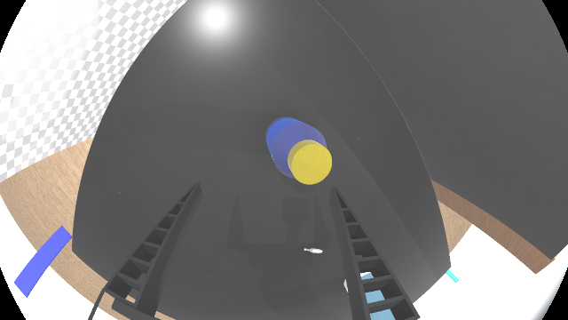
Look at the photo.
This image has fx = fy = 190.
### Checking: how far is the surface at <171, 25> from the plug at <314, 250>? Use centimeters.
38 centimeters

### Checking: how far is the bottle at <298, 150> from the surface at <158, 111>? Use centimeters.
18 centimeters

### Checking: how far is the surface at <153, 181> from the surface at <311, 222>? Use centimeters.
23 centimeters

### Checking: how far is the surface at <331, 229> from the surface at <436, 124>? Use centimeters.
73 centimeters

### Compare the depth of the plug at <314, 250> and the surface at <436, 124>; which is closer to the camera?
The plug at <314, 250>

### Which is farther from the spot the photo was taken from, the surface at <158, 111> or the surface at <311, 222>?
The surface at <311, 222>

